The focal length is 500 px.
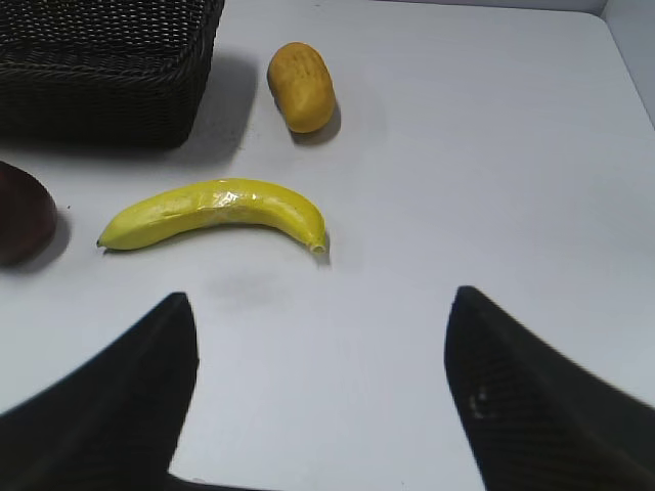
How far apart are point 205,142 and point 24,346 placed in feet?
0.780

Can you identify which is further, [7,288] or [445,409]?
[7,288]

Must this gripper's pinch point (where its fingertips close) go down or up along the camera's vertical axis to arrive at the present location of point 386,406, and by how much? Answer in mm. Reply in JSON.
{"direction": "down", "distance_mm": 93}

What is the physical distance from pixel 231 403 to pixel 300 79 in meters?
0.301

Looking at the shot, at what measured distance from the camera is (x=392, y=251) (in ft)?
1.342

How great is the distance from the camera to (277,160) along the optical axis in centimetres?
48.3

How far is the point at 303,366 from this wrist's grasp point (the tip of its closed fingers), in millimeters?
243

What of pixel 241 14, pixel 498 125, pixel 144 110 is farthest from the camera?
pixel 241 14

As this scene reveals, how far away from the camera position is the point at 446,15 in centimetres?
63.9

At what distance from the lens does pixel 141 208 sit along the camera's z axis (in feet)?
1.341

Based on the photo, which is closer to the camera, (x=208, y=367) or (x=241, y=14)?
(x=208, y=367)

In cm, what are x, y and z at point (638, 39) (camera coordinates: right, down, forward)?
(33.2, -20.2, 54.5)

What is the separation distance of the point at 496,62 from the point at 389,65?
4.73 inches

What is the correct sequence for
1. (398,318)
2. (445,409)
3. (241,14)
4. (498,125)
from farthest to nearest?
(241,14)
(498,125)
(398,318)
(445,409)

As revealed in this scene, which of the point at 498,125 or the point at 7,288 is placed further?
the point at 498,125

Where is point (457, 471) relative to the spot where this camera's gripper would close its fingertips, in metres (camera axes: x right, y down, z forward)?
(0.079, 0.123, 0.186)

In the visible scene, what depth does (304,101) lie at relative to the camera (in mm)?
470

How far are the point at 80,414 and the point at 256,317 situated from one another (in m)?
0.312

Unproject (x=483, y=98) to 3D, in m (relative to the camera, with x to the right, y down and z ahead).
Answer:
(0.161, -0.134, 0.528)

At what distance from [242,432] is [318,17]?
1.684 ft

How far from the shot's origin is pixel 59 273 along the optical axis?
413 millimetres

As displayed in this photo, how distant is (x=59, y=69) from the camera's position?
41.0 centimetres

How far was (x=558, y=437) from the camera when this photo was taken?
0.241 feet

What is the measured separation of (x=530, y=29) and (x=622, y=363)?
1.421ft

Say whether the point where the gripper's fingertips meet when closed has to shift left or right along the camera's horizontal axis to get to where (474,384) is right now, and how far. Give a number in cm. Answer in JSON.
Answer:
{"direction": "right", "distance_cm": 3.1}

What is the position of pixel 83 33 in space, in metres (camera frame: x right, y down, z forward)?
(-0.279, -0.219, 0.573)

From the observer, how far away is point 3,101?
1.484 ft
